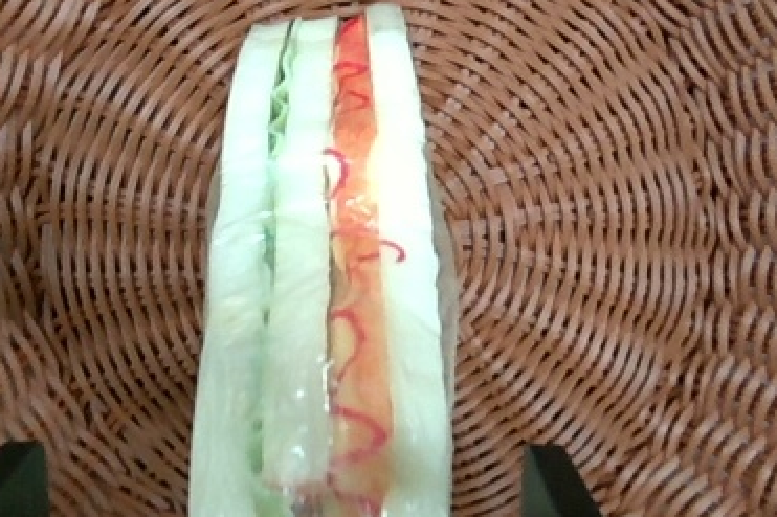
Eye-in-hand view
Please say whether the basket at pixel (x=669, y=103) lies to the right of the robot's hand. Yes.
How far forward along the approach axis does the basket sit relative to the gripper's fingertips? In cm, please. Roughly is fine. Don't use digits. Eleven centimetres.
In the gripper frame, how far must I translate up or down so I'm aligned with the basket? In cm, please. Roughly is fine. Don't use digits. Up by seven centimetres.
